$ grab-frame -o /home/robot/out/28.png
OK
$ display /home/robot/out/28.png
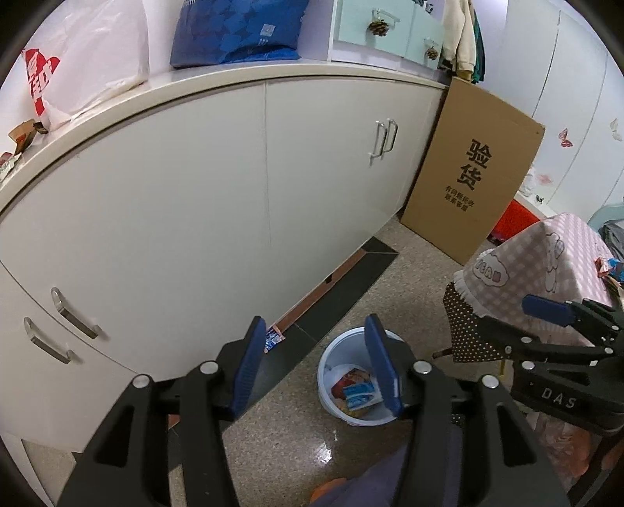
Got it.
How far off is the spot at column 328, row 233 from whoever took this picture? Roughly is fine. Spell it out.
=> Six hundred fifty-seven millimetres
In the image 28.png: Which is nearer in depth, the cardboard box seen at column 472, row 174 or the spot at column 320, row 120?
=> The spot at column 320, row 120
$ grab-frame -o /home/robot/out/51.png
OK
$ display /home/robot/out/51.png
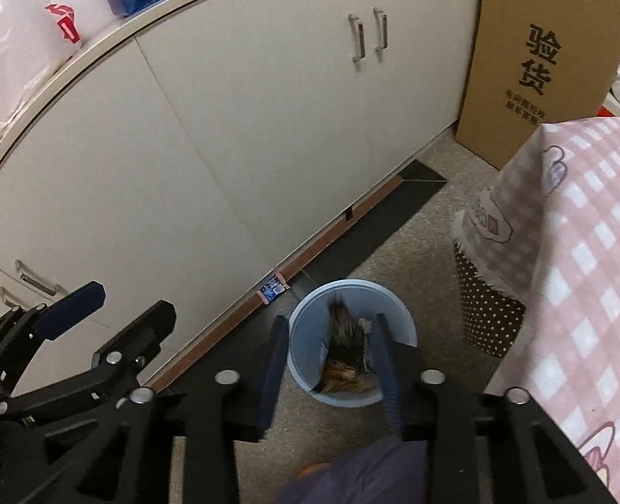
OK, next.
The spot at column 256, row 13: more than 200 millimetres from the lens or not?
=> Yes
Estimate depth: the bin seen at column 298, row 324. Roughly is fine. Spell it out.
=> Five hundred sixty-nine millimetres
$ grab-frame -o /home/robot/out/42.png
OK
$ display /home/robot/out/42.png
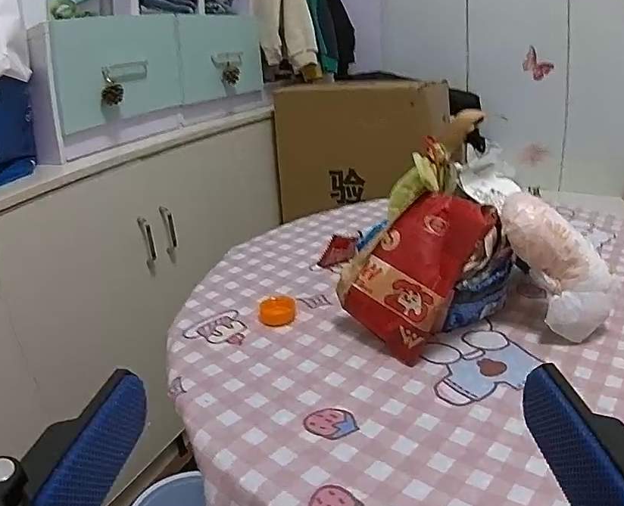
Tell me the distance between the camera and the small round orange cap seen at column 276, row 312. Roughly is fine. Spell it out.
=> Three hundred eighty-two millimetres
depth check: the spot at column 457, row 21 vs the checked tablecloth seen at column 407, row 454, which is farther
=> The spot at column 457, row 21
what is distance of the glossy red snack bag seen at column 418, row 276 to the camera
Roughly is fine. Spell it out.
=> Three hundred twelve millimetres
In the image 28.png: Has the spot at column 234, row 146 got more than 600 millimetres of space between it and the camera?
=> No
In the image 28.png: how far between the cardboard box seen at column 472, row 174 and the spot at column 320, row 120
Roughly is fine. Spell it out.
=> Eight hundred thirty-two millimetres
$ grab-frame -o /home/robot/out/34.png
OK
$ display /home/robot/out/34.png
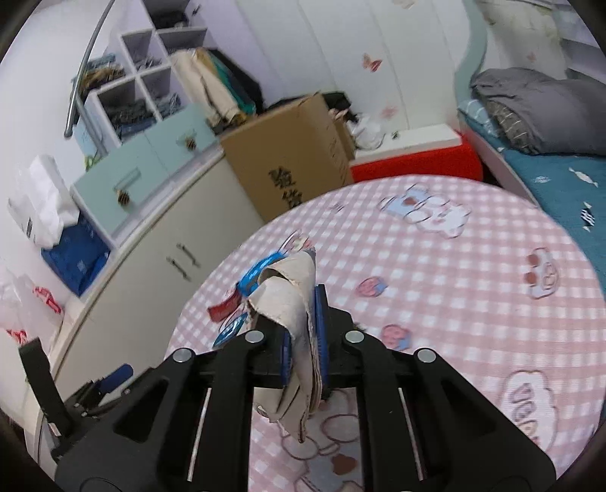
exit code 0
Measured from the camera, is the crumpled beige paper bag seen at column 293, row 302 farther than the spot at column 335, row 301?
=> No
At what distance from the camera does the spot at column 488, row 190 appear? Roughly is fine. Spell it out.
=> Two hundred fifty-nine millimetres
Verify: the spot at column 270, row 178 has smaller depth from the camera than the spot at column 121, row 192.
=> No
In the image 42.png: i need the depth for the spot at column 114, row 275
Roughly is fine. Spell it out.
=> Eight hundred seventy-three millimetres
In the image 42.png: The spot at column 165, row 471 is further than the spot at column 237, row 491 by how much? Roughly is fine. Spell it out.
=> Eight hundred twelve millimetres
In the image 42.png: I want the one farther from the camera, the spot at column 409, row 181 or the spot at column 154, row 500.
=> The spot at column 154, row 500
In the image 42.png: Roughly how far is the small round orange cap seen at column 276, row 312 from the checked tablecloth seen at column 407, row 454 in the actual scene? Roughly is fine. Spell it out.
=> One hundred seventy-seven millimetres
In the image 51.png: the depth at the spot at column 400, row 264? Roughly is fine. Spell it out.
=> Eight hundred thirty-four millimetres
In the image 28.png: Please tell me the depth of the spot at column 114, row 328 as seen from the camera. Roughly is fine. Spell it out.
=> Two hundred fifty-two millimetres
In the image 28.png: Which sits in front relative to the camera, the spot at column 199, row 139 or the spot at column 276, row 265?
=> The spot at column 199, row 139
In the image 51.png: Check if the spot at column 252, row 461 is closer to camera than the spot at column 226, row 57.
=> No
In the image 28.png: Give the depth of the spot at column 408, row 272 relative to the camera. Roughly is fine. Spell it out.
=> One thousand thirty-three millimetres
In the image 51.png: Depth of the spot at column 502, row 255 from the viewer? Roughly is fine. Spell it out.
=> Two hundred sixty-eight millimetres
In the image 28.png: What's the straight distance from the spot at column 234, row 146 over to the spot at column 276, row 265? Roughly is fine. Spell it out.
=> Three hundred thirteen millimetres
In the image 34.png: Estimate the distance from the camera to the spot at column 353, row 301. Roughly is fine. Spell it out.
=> Two hundred thirty-seven millimetres
